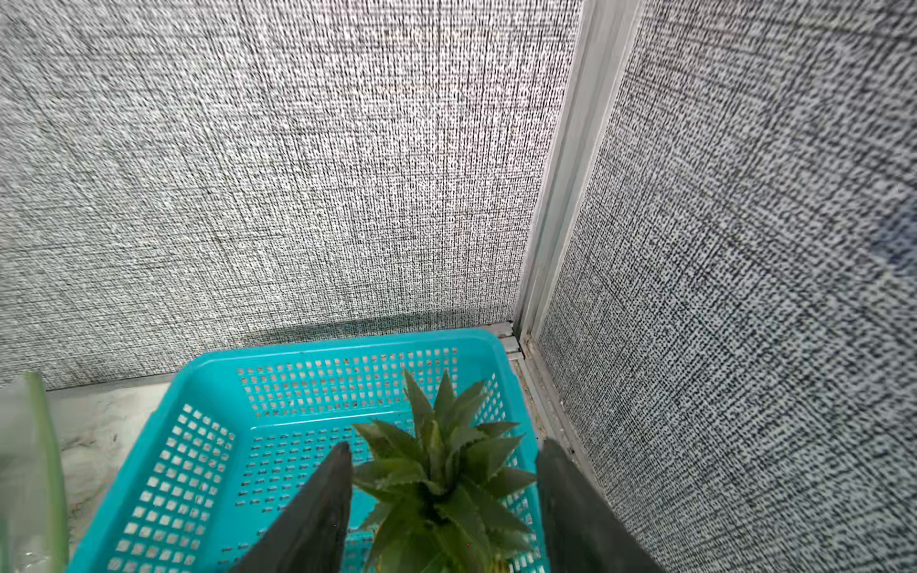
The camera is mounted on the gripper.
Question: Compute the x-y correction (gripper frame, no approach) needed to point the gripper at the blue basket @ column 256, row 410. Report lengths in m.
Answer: left 0.233; down 0.219

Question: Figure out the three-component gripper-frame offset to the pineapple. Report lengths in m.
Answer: left 0.006; down 0.068; forward 0.039

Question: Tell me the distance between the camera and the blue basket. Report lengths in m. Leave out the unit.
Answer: 0.387

